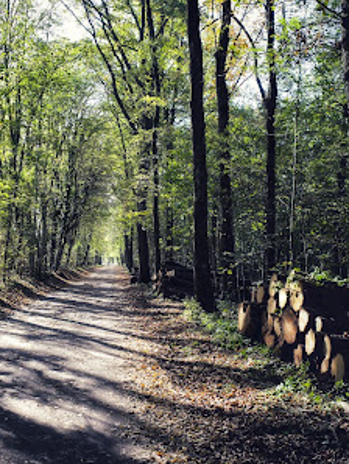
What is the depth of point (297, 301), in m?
6.904
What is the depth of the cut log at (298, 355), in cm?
665.8
